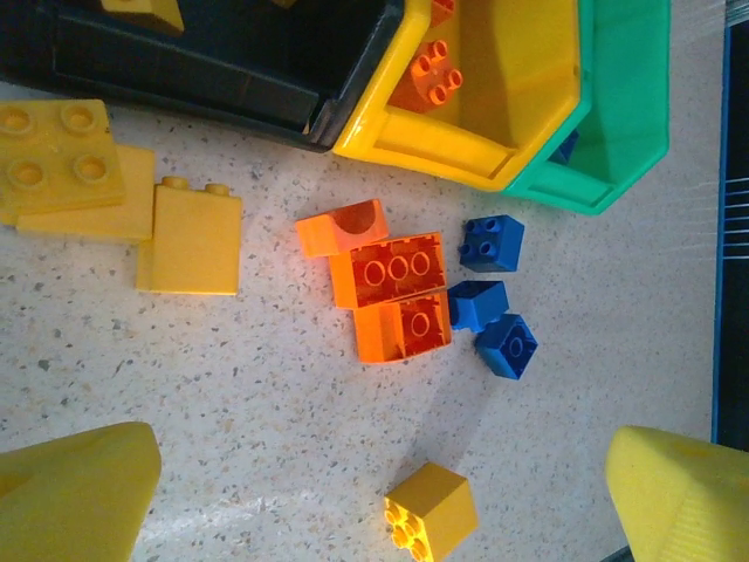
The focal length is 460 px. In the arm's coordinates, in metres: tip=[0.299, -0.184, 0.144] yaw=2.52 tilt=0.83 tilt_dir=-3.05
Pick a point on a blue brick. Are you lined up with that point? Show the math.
Blue brick: at (480, 303)
Going straight down, the gripper lands at: (187, 366)
Error right in the picture ≈ 0.155 m
Error up in the picture ≈ 0.026 m
Picture right, in the arm's axes = (cos(yaw), sin(yaw)) = (cos(2.52), sin(2.52)) = (-0.813, 0.582)
Picture up, in the arm's axes = (-sin(yaw), cos(yaw)) = (-0.582, -0.813)
Move = error right · picture right + error up · picture up = 0.155 · (-0.813, 0.582) + 0.026 · (-0.582, -0.813) = (-0.141, 0.069) m
Target = tip + move = (0.299, -0.184) + (-0.141, 0.069) = (0.158, -0.115) m
Distance to move = √((-0.141)² + 0.069²) = 0.157 m
Lined up (within 0.02 m)? 0.157 ≥ 0.02, so no
